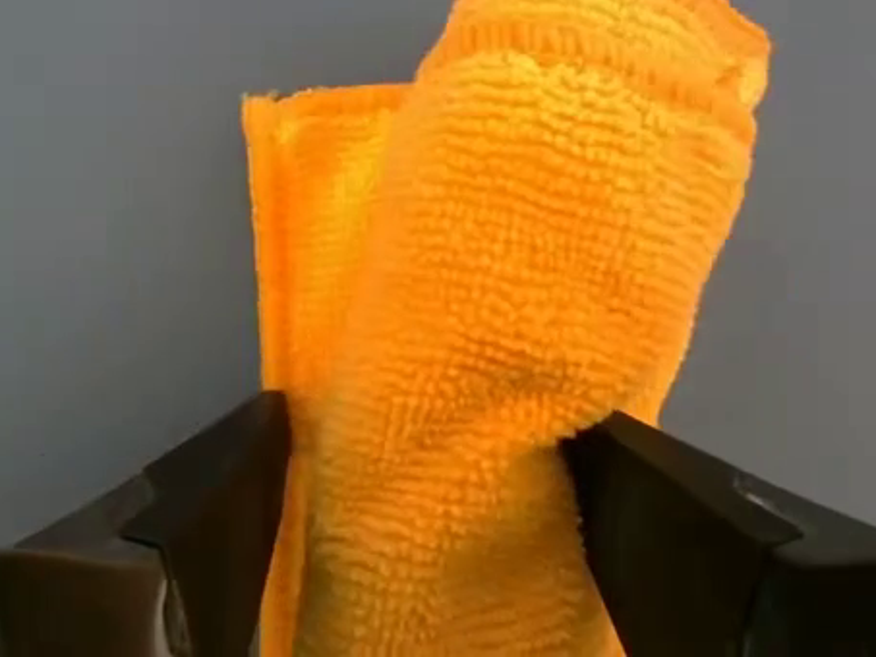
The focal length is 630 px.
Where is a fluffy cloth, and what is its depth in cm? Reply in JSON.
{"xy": [548, 310], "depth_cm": 8.4}
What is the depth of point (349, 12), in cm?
10.6
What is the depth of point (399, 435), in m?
0.087
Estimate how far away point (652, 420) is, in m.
0.094
